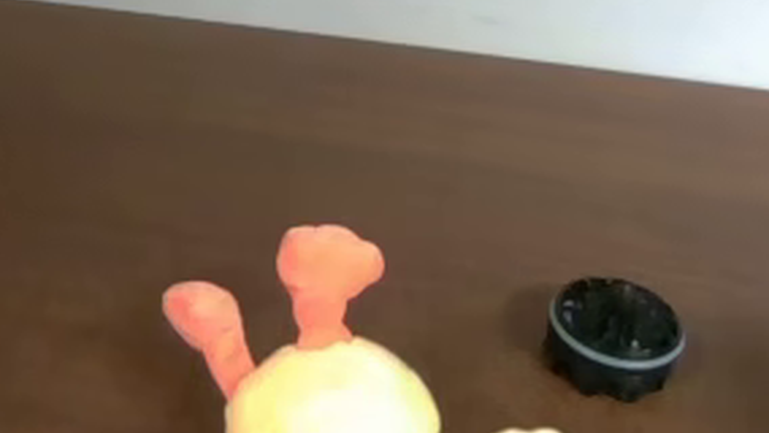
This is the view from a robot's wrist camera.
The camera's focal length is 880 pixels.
Prompt: Which side edge of the image is the small round black cap at (618, 334) not close to, right or left?
Response: left

Prompt: Of two statements, 'the small round black cap at (618, 334) is left of the centre' and 'the small round black cap at (618, 334) is right of the centre', which is false, the second or the first?
Response: the first

